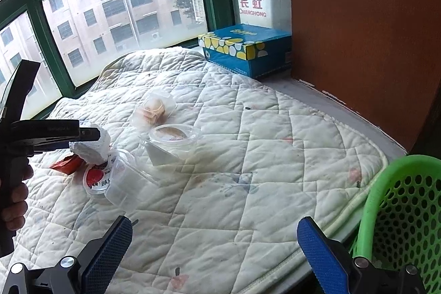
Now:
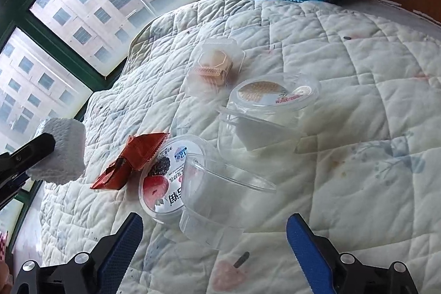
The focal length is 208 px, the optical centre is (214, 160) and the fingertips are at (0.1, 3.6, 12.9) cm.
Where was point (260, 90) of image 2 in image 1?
[168, 132]
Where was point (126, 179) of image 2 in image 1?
[76, 168]
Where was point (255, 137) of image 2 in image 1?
[155, 157]
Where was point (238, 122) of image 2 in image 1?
[147, 147]
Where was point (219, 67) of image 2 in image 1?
[154, 111]
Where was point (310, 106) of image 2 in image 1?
[196, 147]
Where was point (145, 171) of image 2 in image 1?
[90, 165]
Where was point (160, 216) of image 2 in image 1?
[93, 194]
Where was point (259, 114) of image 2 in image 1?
[159, 144]
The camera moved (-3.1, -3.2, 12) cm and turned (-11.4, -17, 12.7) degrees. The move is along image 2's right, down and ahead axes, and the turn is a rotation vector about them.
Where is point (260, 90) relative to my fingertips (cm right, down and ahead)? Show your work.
Same point in image 1: (168, 132)
Lens distortion: too large to triangulate
Depth ≈ 15.7 cm
Right of the camera ≈ 3.7 cm
Down from the camera ≈ -5.6 cm
From the fingertips = (right, down, depth) - fingertips = (3.7, -5.6, 15.7) - (0.1, 3.6, 12.9) = (3.6, -9.2, 2.8) cm
Between the fingers? no
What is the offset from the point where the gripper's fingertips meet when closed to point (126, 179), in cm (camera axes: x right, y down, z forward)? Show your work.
Same point in image 1: (76, 168)
Lens distortion: too large to triangulate
Depth ≈ 23.2 cm
Right of the camera ≈ -10.6 cm
Down from the camera ≈ 2.3 cm
From the fingertips = (right, down, depth) - fingertips = (-10.6, 2.3, 23.2) - (0.1, 3.6, 12.9) = (-10.7, -1.3, 10.3) cm
Between the fingers? no
